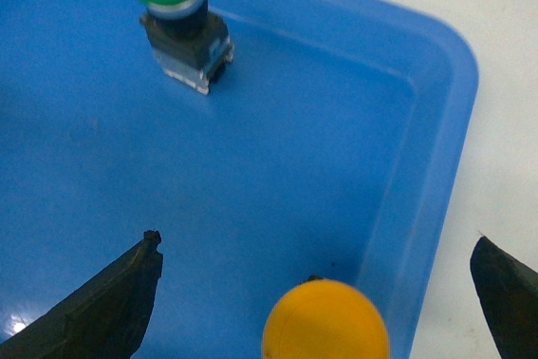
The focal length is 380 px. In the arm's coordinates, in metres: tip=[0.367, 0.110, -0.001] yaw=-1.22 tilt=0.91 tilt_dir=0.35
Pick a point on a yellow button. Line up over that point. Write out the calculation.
Yellow button: pixel (324, 334)
Where the gripper would land: (311, 267)
Offset right in the image ≈ 0.003 m
Offset up in the image ≈ -0.020 m
Image right, in the arm's axes = (cos(yaw), sin(yaw)) = (cos(-1.22), sin(-1.22)) = (0.344, -0.939)
Image up, in the arm's axes = (-sin(yaw), cos(yaw)) = (0.939, 0.344)
Move = offset right · image right + offset up · image up = 0.003 · (0.344, -0.939) + (-0.020) · (0.939, 0.344) = (-0.018, -0.010) m
Target = tip + move = (0.367, 0.110) + (-0.018, -0.010) = (0.349, 0.100) m
Length of the move = √((-0.018)² + (-0.010)²) = 0.021 m
Lined up before the move (within 0.02 m)? 0.021 ≥ 0.02, so no
